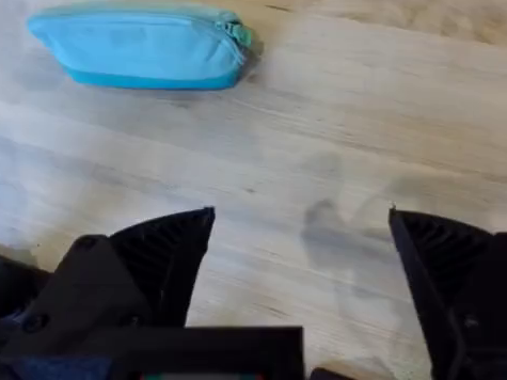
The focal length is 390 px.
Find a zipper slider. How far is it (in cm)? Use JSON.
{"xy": [235, 29], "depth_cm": 39.4}
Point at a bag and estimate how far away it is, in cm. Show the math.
Pixel: (128, 44)
Opposite edges: (43, 42), (248, 46)
Size in pixels = sqrt((248 - 43)**2 + (46 - 42)**2) = 205 px
Actual size ~ 22.0 cm
Distance = focal length * actual size / size in pixels = 390 * 22.0 / 205 = 41.9 cm
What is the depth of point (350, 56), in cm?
43.0
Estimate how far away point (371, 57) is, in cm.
42.6
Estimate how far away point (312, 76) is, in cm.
43.7
